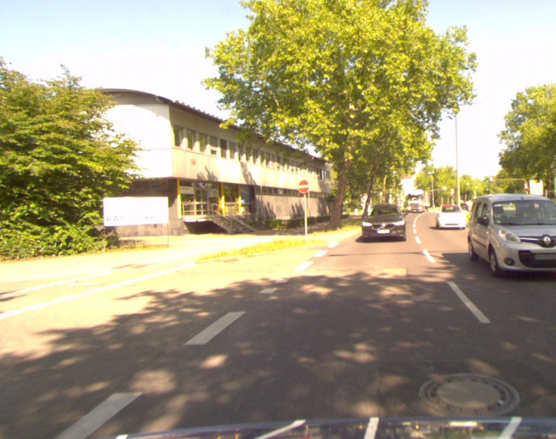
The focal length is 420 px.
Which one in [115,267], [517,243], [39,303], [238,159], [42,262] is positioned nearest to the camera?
[517,243]

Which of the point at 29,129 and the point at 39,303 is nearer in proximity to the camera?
the point at 39,303

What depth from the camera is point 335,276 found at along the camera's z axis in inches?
402

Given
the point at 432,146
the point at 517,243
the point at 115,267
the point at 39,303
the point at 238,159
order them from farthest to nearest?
the point at 432,146 > the point at 238,159 > the point at 115,267 > the point at 39,303 > the point at 517,243

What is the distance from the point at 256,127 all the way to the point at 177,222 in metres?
9.90

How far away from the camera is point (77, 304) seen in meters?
9.05

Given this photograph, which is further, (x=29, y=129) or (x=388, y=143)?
(x=388, y=143)

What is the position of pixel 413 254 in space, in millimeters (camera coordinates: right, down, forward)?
(3952, 1005, 11527)

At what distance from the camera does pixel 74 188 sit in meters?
20.6

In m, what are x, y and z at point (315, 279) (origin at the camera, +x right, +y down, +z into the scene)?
(1.01, 1.42, 10.11)

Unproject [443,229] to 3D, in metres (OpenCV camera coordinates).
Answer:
(8.62, 0.52, 20.42)

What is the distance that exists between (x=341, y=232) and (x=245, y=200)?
16.8 m

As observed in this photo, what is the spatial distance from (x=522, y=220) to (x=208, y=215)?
27824 mm

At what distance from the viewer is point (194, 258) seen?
16245mm

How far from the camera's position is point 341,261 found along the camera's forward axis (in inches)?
512

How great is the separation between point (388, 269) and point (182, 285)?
194 inches

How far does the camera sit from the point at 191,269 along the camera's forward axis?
13437 millimetres

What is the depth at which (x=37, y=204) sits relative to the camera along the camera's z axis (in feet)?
63.8

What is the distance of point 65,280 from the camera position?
13.4 metres

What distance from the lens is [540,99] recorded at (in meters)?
49.6

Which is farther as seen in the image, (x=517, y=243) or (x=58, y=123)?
(x=58, y=123)

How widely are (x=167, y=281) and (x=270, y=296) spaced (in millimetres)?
3956

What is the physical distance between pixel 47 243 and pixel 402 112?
2613 centimetres
